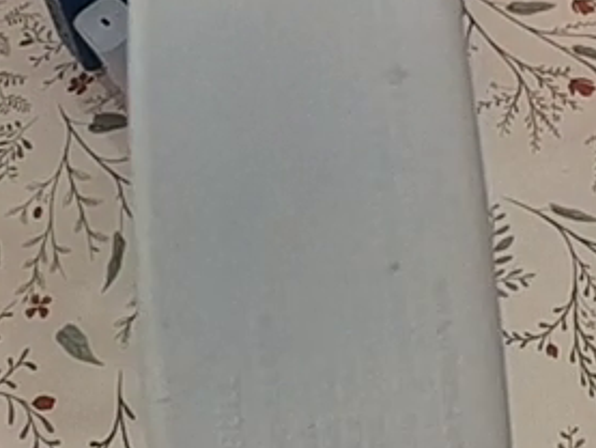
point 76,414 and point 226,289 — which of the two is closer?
point 226,289

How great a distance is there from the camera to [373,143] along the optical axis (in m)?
0.08

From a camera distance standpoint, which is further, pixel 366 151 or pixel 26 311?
pixel 26 311

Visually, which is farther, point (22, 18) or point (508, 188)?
point (22, 18)

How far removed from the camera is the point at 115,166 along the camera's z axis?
402 millimetres

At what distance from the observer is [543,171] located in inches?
13.77

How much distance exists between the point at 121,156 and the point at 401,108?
0.34 metres

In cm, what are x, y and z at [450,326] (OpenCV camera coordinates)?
(1.7, 1.2, 8.0)

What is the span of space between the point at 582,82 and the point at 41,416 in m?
0.33

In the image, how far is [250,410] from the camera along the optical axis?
0.08 meters

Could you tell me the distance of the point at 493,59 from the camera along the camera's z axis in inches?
15.86

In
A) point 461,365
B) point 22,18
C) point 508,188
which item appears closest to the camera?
point 461,365

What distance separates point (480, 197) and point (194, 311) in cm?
3.5

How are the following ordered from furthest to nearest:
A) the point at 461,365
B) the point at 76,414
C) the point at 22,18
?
the point at 22,18 → the point at 76,414 → the point at 461,365

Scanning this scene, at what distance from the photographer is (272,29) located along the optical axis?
3.37 inches

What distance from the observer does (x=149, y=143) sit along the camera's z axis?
84 millimetres

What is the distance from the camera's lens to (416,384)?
0.262 ft

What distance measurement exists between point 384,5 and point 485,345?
0.04 m

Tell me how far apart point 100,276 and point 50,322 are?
34mm

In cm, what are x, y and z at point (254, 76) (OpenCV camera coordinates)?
(-0.5, -1.7, 8.5)

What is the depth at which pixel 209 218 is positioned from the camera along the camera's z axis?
0.08 m

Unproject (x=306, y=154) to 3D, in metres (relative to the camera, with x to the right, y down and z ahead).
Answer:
(0.001, -0.008, 0.083)
